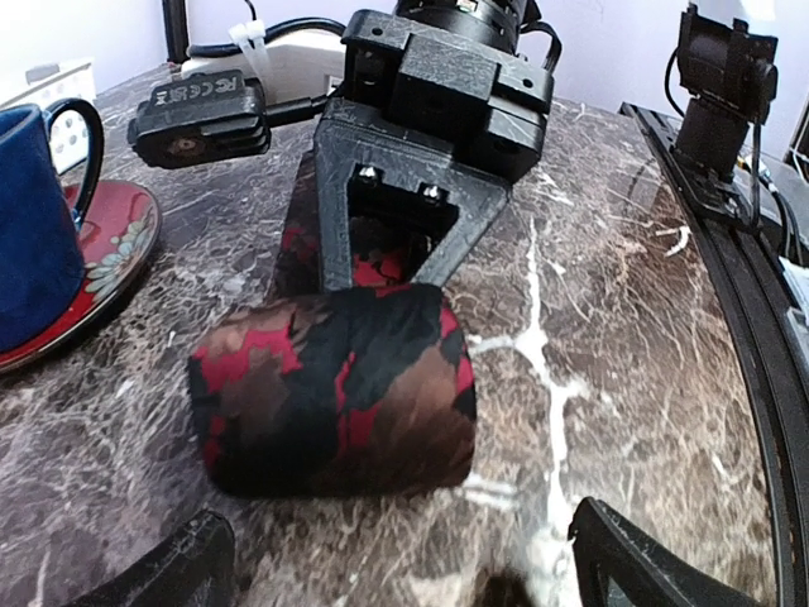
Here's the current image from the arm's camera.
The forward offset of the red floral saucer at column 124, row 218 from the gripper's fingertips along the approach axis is 5.8 in.
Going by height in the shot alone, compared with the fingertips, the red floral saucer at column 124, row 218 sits higher.
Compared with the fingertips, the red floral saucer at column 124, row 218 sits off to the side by 6.1 in left.
